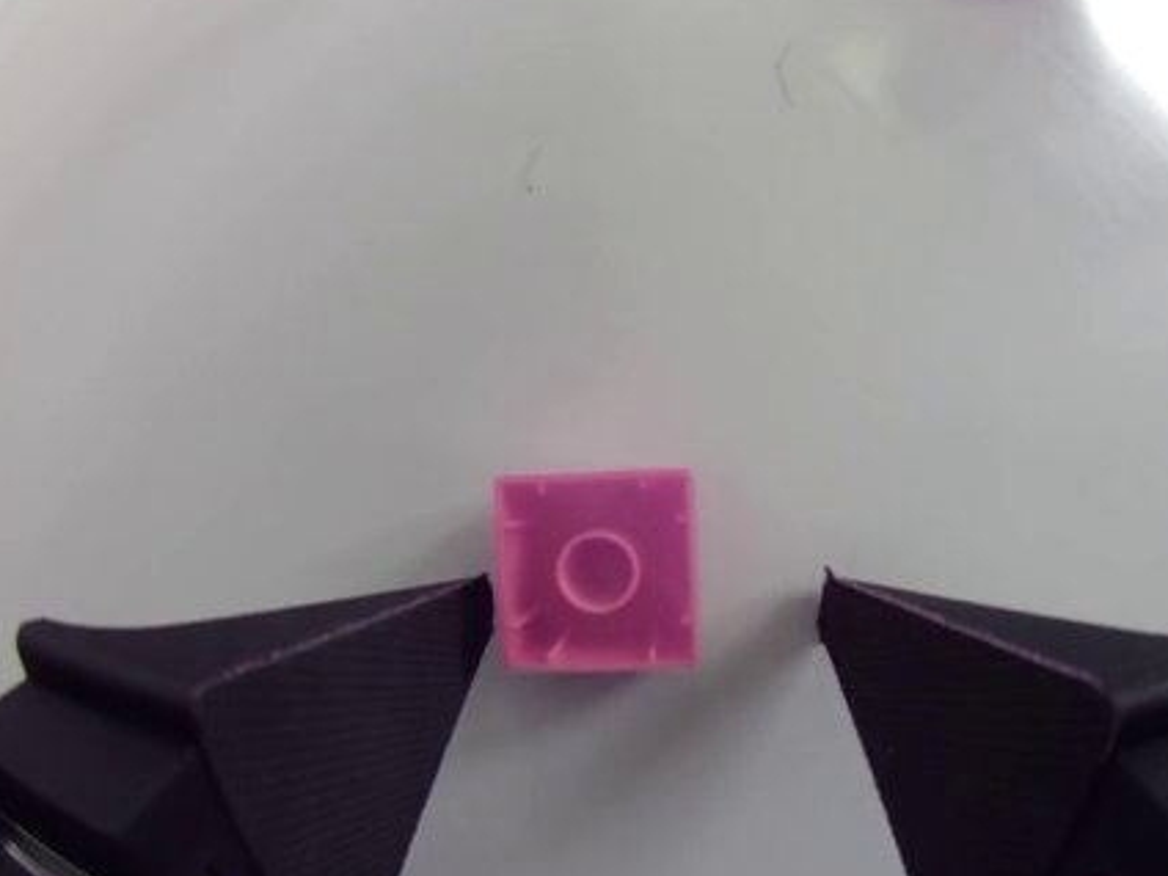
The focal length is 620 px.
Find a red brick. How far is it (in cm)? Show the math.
Pixel: (599, 566)
Opposite edges: (494, 574), (695, 569)
Apparent span = √((695 − 494)² + (574 − 569)²) = 201 px
Physical span ≈ 3.2 cm
Depth = focal length × physical span / apparent span = 620 × 3.2 / 201 = 9.9 cm
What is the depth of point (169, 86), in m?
0.138
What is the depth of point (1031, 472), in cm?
11.6
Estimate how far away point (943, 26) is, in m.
0.127
